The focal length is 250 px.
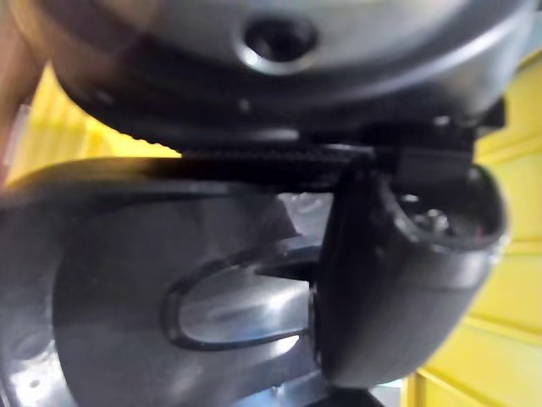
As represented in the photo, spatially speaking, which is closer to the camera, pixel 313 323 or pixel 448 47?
pixel 448 47

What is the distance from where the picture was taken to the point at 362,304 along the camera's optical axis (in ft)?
0.189

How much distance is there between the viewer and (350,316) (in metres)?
0.062

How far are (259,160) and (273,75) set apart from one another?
26 millimetres

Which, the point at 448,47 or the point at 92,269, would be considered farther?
the point at 92,269

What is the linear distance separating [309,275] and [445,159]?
57 mm

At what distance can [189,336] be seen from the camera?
0.088 metres

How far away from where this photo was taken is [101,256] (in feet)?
0.236

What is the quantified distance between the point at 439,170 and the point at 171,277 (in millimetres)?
77

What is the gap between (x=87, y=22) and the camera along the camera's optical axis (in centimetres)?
4.1

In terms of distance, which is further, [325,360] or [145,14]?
[325,360]

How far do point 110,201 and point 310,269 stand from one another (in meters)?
0.064

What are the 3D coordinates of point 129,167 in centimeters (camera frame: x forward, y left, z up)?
(7.0, 4.2, 1.4)

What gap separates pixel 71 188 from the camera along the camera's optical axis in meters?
0.064

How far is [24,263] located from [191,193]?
0.149 ft

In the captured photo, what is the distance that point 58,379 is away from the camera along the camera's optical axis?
0.073 meters

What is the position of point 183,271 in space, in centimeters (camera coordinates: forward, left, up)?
(8.0, 3.1, -1.7)

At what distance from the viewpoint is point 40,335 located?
69mm

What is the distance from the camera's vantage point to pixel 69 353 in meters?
0.074

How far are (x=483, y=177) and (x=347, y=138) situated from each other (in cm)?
2.8

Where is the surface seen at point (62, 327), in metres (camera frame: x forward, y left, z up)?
(0.072, 0.063, -0.031)
